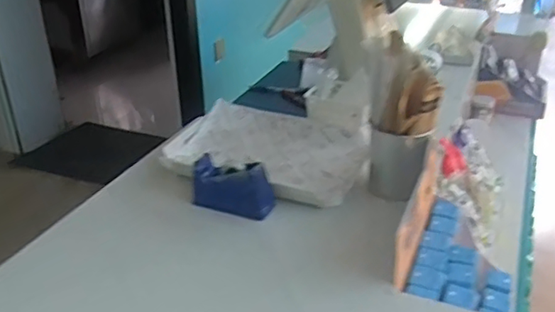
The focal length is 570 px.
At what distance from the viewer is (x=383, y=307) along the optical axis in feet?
2.59

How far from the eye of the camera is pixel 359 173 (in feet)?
3.53

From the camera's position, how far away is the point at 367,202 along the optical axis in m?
1.02

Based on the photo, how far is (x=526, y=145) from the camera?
171.7 centimetres

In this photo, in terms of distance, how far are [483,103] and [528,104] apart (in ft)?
0.49

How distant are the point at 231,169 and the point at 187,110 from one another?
1.49 m

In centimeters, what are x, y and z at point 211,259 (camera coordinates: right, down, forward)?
(-10.7, 16.8, 92.8)

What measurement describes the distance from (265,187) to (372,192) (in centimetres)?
22.1

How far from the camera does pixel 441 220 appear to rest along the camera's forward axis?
1.04m

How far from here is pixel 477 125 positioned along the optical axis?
5.561 ft

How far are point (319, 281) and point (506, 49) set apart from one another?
151.4cm

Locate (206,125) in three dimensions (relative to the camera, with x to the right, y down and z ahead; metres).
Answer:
(-0.154, -0.065, 1.228)

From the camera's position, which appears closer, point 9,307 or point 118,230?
point 9,307

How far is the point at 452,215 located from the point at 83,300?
0.66 metres

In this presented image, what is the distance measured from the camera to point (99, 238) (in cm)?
95.5

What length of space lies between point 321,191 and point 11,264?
52.2 centimetres

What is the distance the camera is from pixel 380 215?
0.99 metres

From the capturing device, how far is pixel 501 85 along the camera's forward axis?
6.064 ft

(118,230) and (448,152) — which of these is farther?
(448,152)

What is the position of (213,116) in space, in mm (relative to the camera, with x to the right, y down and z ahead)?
(-139, -86, 1244)

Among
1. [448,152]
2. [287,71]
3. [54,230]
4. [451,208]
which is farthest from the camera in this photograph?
[287,71]

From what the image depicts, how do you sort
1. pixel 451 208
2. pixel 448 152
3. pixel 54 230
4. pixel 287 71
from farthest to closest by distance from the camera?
pixel 287 71
pixel 448 152
pixel 451 208
pixel 54 230

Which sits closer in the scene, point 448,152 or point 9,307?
point 9,307
